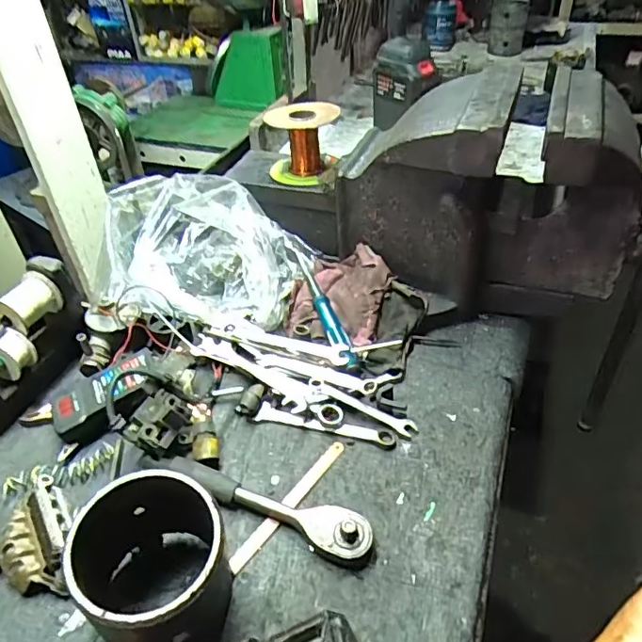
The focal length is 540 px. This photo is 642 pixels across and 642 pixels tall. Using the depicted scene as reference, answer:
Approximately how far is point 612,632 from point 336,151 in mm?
948

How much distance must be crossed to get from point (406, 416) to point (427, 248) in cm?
21.0

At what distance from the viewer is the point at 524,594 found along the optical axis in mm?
1216

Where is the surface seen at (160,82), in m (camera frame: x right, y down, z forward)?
(-0.509, -0.757, 1.718)

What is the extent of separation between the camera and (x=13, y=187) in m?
1.868

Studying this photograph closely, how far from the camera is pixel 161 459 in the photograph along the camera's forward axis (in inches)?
21.33

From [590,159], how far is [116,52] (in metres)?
1.651

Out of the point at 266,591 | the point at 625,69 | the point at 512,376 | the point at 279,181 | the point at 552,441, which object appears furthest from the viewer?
the point at 625,69

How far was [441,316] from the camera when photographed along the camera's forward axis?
2.290 feet

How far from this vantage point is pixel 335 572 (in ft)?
1.594

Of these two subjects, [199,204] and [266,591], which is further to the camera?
[199,204]

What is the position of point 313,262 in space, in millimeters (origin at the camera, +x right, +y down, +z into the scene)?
(-9, -77, 711)

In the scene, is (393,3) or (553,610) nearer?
(393,3)

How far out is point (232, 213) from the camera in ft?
2.314

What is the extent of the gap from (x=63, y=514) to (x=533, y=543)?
1150 mm

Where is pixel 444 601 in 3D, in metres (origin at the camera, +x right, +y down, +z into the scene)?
(0.105, 0.237, 0.459)

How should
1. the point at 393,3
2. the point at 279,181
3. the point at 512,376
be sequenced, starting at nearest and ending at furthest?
the point at 512,376 → the point at 279,181 → the point at 393,3

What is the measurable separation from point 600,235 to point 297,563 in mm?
465

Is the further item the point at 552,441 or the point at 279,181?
the point at 552,441

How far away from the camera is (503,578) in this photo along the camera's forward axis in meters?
1.244

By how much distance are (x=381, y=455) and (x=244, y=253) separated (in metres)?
0.321

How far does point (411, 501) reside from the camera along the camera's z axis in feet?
1.739

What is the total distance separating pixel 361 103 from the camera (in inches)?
49.36
